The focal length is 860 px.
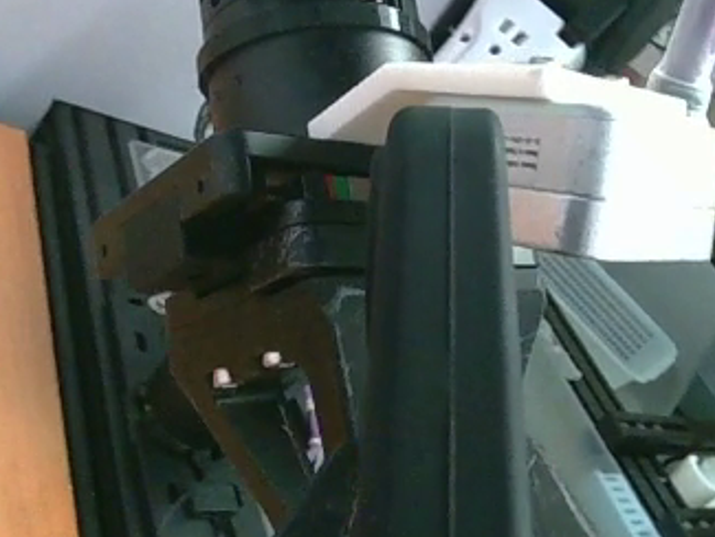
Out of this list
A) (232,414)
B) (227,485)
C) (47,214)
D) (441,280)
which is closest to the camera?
(441,280)

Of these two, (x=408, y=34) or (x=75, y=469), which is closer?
(x=408, y=34)

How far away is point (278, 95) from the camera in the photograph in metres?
0.197

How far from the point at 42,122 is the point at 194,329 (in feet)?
1.901

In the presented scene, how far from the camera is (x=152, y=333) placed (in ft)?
1.915

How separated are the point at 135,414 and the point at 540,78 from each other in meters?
0.438

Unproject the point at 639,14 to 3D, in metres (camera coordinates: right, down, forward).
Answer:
(0.148, -0.133, 0.431)

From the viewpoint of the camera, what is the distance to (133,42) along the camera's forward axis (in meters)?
0.704

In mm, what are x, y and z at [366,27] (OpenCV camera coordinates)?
(2, -57, 200)

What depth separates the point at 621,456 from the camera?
0.865 m

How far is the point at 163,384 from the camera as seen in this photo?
520mm

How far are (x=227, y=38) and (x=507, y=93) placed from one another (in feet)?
0.296

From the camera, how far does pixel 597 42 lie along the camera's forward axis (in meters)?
0.443

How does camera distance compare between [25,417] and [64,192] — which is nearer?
[25,417]

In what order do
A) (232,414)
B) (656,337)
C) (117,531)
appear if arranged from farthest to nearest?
(656,337) > (117,531) > (232,414)

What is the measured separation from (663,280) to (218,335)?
1.455m

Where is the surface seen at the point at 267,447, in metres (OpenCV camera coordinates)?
(-0.020, 0.040, 0.203)

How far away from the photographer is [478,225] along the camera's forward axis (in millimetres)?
83

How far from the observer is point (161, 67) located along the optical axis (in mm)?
730

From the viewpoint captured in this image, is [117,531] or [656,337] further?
[656,337]

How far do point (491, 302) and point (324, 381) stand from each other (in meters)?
0.097

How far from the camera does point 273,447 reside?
8.05 inches

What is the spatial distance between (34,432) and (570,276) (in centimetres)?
118.4
